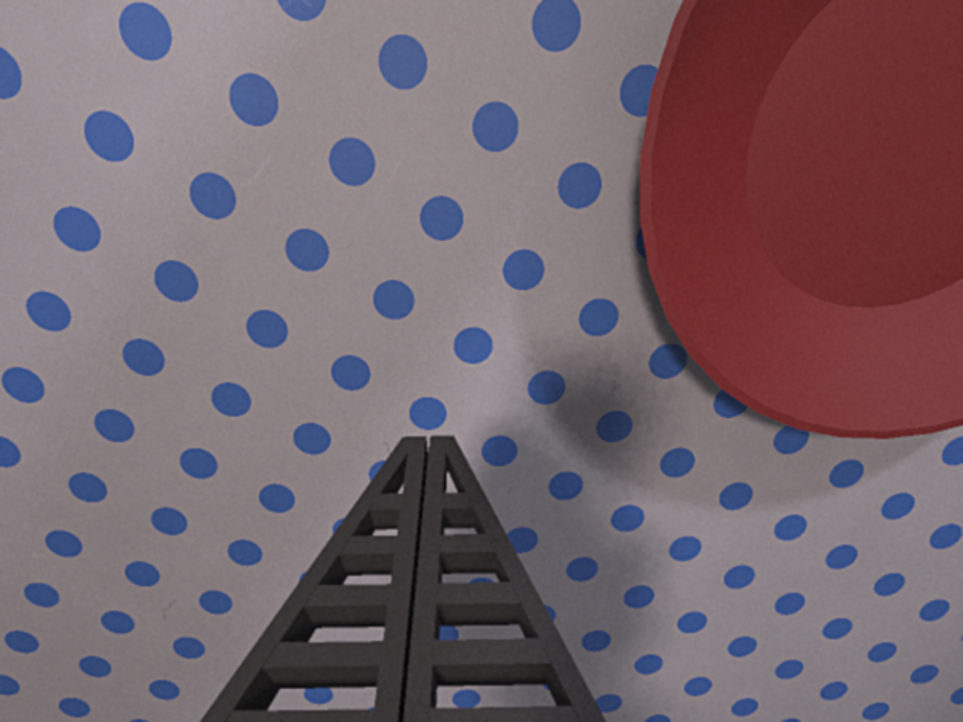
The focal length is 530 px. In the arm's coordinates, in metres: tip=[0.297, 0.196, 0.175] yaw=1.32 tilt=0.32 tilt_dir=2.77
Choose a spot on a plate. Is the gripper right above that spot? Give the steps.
Plate: at (813, 208)
Spot straight below the gripper: (443, 298)
Offset right in the image: about 0.115 m
Offset up in the image: about 0.026 m
Image right, in the arm's axes = (cos(yaw), sin(yaw)) = (cos(1.32), sin(1.32)) = (0.248, 0.969)
Image up, in the arm's axes = (-sin(yaw), cos(yaw)) = (-0.969, 0.248)
Move = offset right * image right + offset up * image up = 0.115 * (0.248, 0.969) + 0.026 * (-0.969, 0.248) = (0.003, 0.118) m
New position = tip + move = (0.297, 0.196) + (0.003, 0.118) = (0.300, 0.314) m
Distance to move = sqrt(0.003^2 + 0.118^2) = 0.118 m
Lined up (within 0.02 m)? 0.118 >= 0.02, so no
